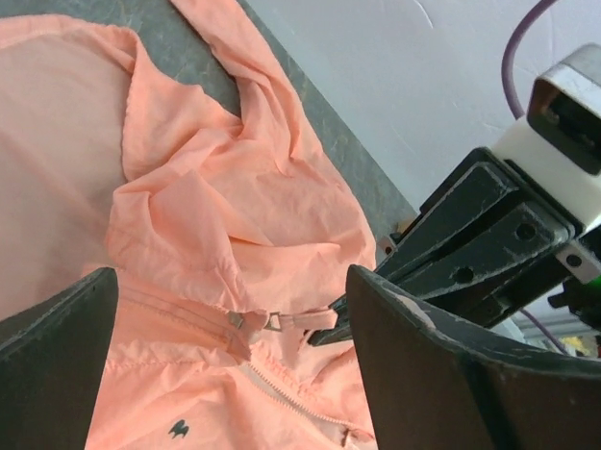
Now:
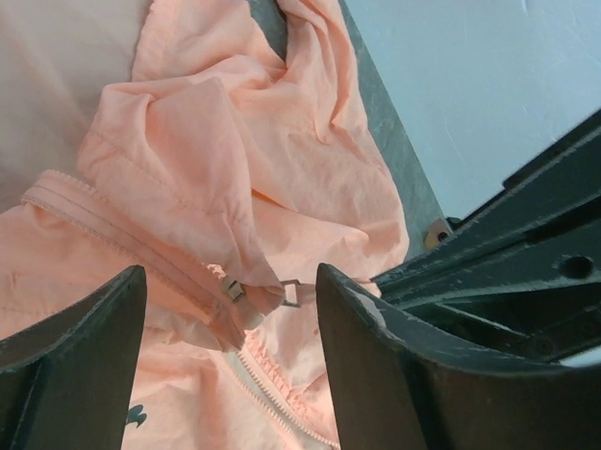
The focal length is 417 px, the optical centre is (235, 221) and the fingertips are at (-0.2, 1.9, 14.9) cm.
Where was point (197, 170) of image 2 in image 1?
[192, 242]
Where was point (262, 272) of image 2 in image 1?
[246, 308]
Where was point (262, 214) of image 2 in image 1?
[247, 251]
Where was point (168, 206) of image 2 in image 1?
[178, 272]
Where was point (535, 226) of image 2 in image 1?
[435, 248]
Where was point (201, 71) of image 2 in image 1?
[176, 152]
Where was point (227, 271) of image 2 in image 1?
[227, 308]
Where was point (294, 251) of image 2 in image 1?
[279, 273]
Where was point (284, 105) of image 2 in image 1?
[247, 156]
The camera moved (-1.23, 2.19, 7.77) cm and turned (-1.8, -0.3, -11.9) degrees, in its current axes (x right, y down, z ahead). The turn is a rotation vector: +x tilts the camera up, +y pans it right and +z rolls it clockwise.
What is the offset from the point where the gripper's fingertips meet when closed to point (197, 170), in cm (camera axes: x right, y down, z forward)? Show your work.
Match in image 1: (192, 242)
Lens distortion: small
Without the rotation = (192, 242) rotated by (1.8, 0.3, 11.9) degrees = (192, 220)
Parallax in y = 220 - 170 = 50 px
Pixels from centre = 220 - 221 = -1 px
Depth = (focal length * move down - pixels from centre * move ahead) / parallax = (417 * 2.19 - (-1) * 7.77) / 50 = (913.23 - (-7.77)) / 50 = 921 / 50 = 18.4 cm
Right of the camera = (x - centre x) * depth / focal length = (197 - 235) * 18.4 / 417 = -1.7 cm
Down from the camera = (y - centre y) * depth / focal length = (170 - 221) * 18.4 / 417 = -2.3 cm
From the fingertips = (right, down, depth) - fingertips = (-1.7, -2.3, 18.4) - (-0.2, 1.9, 14.9) = (-1.5, -4.2, 3.5) cm
Between the fingers? no
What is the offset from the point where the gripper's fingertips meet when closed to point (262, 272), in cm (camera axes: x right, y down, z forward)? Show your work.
Match in image 1: (246, 308)
Lens distortion: small
Without the rotation = (246, 308) rotated by (1.8, 0.3, 11.9) degrees = (231, 295)
Parallax in x = 231 - 262 = -31 px
Pixels from centre = 231 - 235 = -4 px
Depth = (focal length * move right - pixels from centre * move ahead) / parallax = (417 * (-1.23) - (-4) * 7.77) / (-31) = (-512.91 - (-31.08)) / (-31) = -481.83 / (-31) = 15.5 cm
Right of the camera = (x - centre x) * depth / focal length = (262 - 235) * 15.5 / 417 = 1.0 cm
Down from the camera = (y - centre y) * depth / focal length = (272 - 221) * 15.5 / 417 = 1.9 cm
From the fingertips = (right, down, depth) - fingertips = (1.0, 1.9, 15.5) - (-0.2, 1.9, 14.9) = (1.2, 0.0, 0.6) cm
Between the fingers? yes
